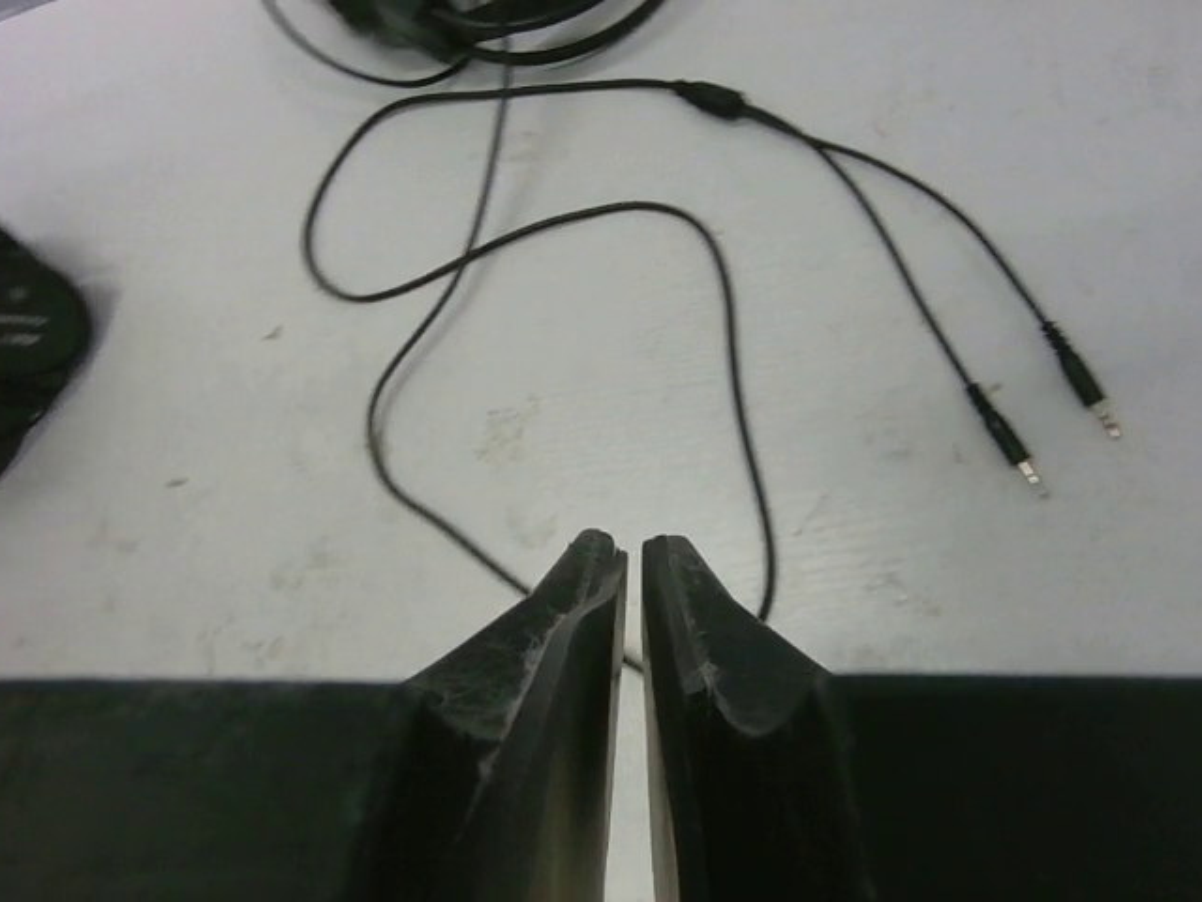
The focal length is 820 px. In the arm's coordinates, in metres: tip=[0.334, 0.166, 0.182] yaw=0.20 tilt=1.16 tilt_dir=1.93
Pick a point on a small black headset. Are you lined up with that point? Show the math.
Small black headset: pixel (2, 314)
Spot straight below the gripper: (787, 609)
Error right in the picture ≈ -0.399 m
Error up in the picture ≈ 0.156 m
Picture right, in the arm's axes = (cos(yaw), sin(yaw)) = (cos(0.20), sin(0.20)) = (0.980, 0.199)
Picture up, in the arm's axes = (-sin(yaw), cos(yaw)) = (-0.199, 0.980)
Move = error right × picture right + error up × picture up = -0.399 × (0.980, 0.199) + 0.156 × (-0.199, 0.980) = (-0.422, 0.073) m
Target = tip + move = (0.334, 0.166) + (-0.422, 0.073) = (-0.088, 0.239) m
Distance to move = √((-0.422)² + 0.073²) = 0.428 m
Lined up (within 0.02 m)? 0.428 ≥ 0.02, so no
